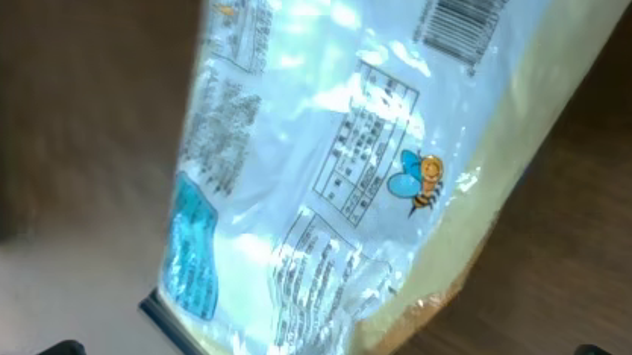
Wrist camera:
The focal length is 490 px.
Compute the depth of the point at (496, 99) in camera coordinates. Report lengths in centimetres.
approximately 10.6 centimetres
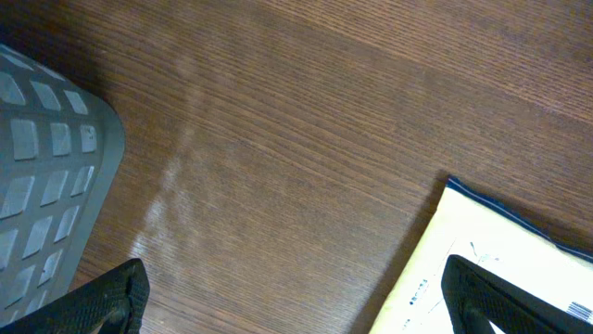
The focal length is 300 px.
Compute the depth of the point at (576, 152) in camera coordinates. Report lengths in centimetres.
approximately 20.9 centimetres
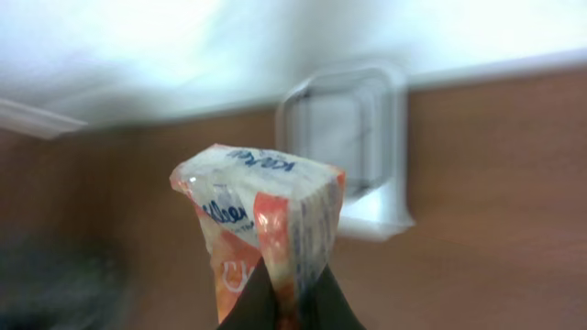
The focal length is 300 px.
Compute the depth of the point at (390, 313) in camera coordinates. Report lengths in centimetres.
approximately 24.5 centimetres
